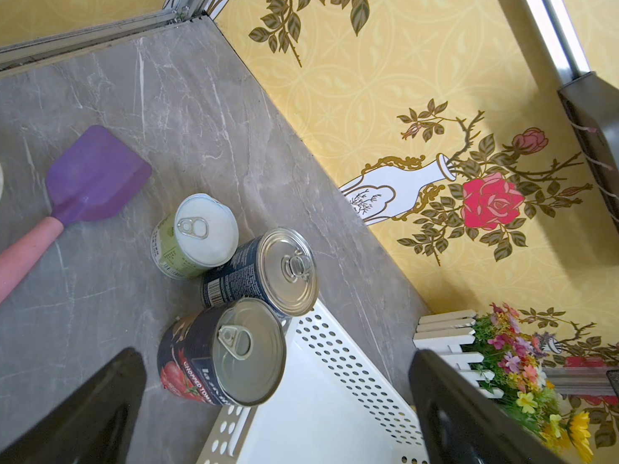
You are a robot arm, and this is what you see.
**Question:** the depth at the narrow can located at 224,348?
(A) 37 centimetres (B) 21 centimetres
**Answer:** B

**Question:** Determine whether the low can located at 196,236 is wider than 10 centimetres.
(A) No (B) Yes
**Answer:** A

**Question:** Camera-to-low can located at 196,236 range?
(A) 43 centimetres (B) 29 centimetres
**Answer:** B

